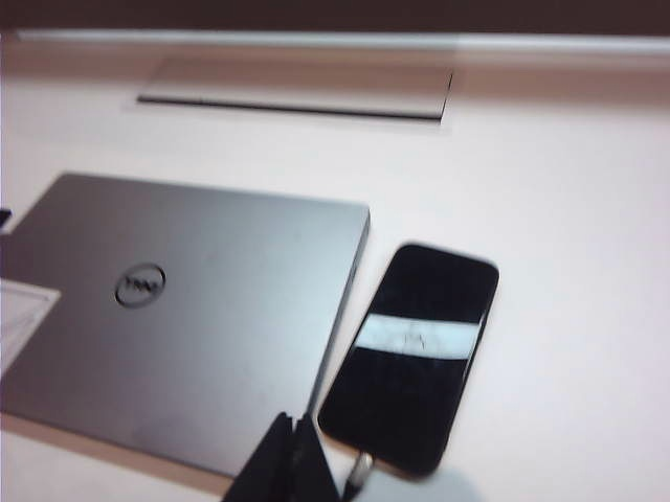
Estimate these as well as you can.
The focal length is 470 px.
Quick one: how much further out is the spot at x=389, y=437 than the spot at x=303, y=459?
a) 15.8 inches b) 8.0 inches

b) 8.0 inches

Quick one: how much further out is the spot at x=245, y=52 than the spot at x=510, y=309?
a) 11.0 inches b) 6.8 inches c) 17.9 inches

a) 11.0 inches

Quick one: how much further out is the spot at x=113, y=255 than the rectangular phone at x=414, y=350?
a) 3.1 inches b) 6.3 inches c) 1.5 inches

a) 3.1 inches

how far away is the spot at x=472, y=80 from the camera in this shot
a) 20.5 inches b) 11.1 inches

a) 20.5 inches

